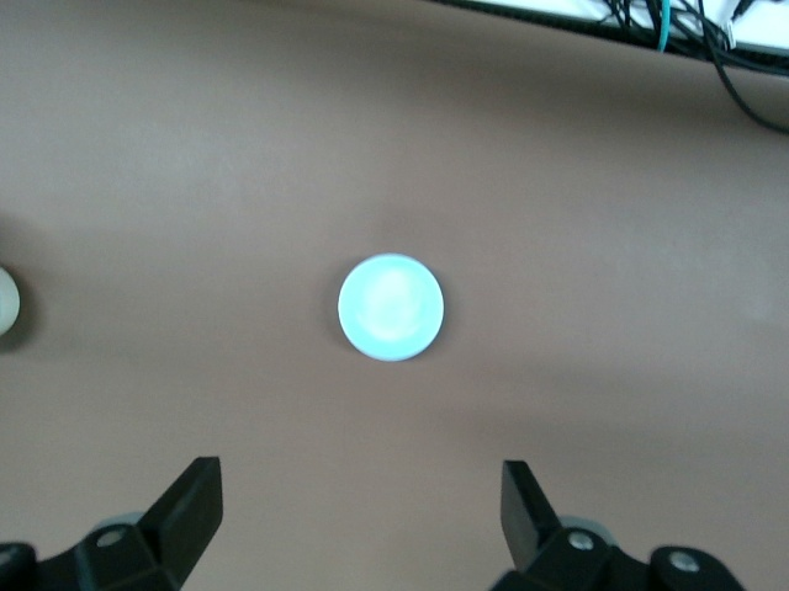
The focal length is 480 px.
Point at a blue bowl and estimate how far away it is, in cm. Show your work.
Location: (391, 307)
Endpoints: (390, 254), (390, 361)
Apparent span = 361 − 254 = 107 px
Physical span ≈ 12.5 cm
Depth = focal length × physical span / apparent span = 480 × 12.5 / 107 = 56.1 cm
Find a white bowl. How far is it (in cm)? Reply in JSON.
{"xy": [6, 302], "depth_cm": 57.0}
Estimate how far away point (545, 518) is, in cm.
11.5
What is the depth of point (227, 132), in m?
0.569
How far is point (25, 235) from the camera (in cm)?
58.3
